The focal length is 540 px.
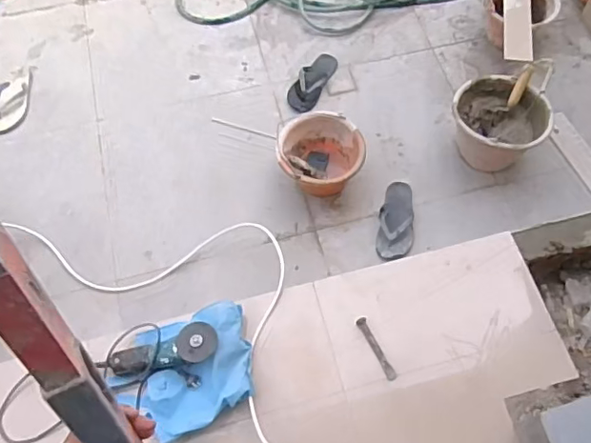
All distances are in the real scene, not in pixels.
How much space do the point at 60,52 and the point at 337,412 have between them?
1.546m

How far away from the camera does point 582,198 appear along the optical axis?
1.594 m

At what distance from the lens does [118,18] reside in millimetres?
2020

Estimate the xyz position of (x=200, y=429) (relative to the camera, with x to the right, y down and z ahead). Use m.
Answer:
(-0.212, 0.470, 1.216)

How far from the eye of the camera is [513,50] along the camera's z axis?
5.477 ft

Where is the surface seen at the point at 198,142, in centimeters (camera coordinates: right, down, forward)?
(-30.8, -25.2, 177.1)

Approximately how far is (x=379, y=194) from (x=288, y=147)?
311 mm

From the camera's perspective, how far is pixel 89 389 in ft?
1.259

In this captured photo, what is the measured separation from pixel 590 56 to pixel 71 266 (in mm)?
1813

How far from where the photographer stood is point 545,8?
1801mm

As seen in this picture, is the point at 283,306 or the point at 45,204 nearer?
the point at 283,306

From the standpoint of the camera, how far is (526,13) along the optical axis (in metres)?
1.721

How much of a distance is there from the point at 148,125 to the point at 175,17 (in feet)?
1.530

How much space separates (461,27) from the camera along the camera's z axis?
1918mm

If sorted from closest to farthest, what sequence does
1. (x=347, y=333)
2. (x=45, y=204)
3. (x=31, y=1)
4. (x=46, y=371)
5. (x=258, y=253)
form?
(x=46, y=371), (x=347, y=333), (x=258, y=253), (x=45, y=204), (x=31, y=1)

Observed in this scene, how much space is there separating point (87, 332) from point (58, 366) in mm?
1185

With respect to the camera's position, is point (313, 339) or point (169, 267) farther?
point (169, 267)

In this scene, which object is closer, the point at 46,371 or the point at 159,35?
the point at 46,371

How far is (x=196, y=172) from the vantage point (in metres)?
1.709

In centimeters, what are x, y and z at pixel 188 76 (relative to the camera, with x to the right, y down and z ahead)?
(-36.3, -49.3, 189.5)

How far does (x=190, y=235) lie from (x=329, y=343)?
0.538m

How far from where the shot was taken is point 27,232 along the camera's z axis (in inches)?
60.80

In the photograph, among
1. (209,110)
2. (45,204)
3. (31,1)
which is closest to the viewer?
(45,204)
